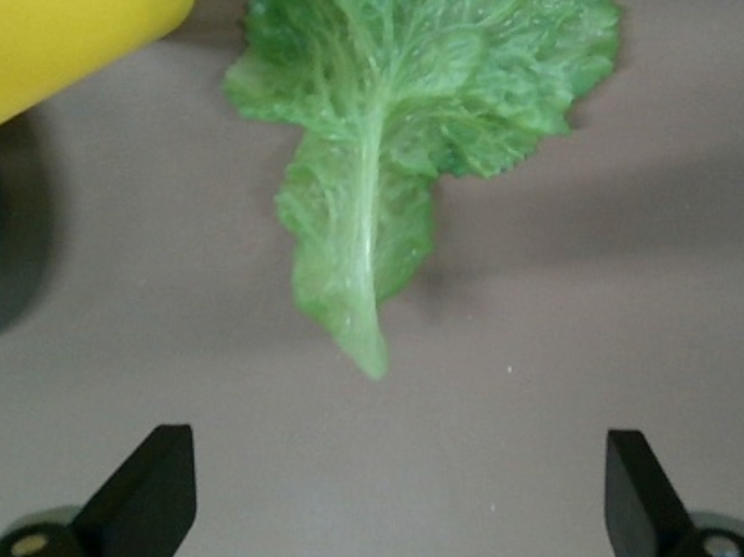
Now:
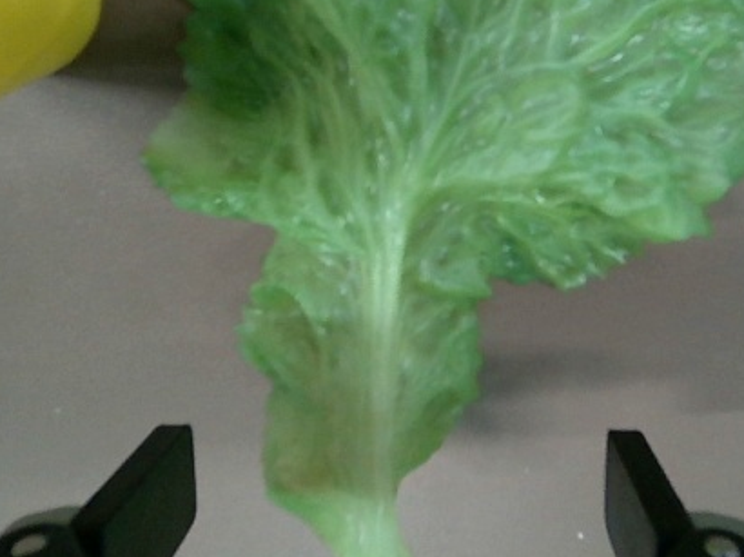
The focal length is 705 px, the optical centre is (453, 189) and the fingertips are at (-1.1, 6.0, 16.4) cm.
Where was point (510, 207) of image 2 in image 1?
[449, 121]
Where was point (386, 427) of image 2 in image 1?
[370, 254]
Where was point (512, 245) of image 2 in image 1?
[452, 148]
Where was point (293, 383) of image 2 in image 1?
[311, 232]
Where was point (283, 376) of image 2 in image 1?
[306, 227]
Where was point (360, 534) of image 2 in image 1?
[353, 324]
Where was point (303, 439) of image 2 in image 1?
[318, 267]
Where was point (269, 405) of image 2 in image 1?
[296, 250]
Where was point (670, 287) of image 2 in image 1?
[553, 176]
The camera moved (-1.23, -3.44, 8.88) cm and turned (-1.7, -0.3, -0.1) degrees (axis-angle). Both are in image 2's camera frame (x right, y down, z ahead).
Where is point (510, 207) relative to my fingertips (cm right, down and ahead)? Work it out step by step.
In image 1: (449, 121)
Lens distortion: small
Without the rotation = (449, 121) rotated by (1.7, 0.3, 0.1) degrees = (453, 100)
Parallax in y = 100 - 207 = -107 px
Pixels from centre = 100 - 189 = -89 px
Depth = (focal length × move down - pixels from centre × move ahead) / parallax = (705 × (-3.44) - (-89) × 8.88) / (-107) = (-2425.2 - (-790.32)) / (-107) = -1634.88 / (-107) = 15.3 cm
Right of the camera = (x - centre x) × depth / focal length = (510 - 453) × 15.3 / 705 = 1.2 cm
Down from the camera = (y - centre y) × depth / focal length = (207 - 189) × 15.3 / 705 = 0.4 cm
From the fingertips = (right, down, depth) - fingertips = (1.2, 0.4, 15.3) - (-1.1, 6.0, 16.4) = (2.3, -5.6, -1.1) cm
Between the fingers? no
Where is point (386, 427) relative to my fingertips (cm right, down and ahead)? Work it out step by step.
In image 1: (370, 254)
Lens distortion: small
Without the rotation = (370, 254) rotated by (1.7, 0.3, 0.1) degrees = (374, 233)
Parallax in y = 233 - 427 = -194 px
Pixels from centre = 233 - 189 = 44 px
Depth = (focal length × move down - pixels from centre × move ahead) / parallax = (705 × (-3.44) - 44 × 8.88) / (-194) = (-2425.2 - 390.72) / (-194) = -2815.92 / (-194) = 14.5 cm
Right of the camera = (x - centre x) × depth / focal length = (386 - 453) × 14.5 / 705 = -1.4 cm
Down from the camera = (y - centre y) × depth / focal length = (427 - 189) × 14.5 / 705 = 4.9 cm
From the fingertips = (right, down, depth) - fingertips = (-1.4, 4.9, 14.5) - (-1.1, 6.0, 16.4) = (-0.3, -1.1, -1.9) cm
Between the fingers? maybe
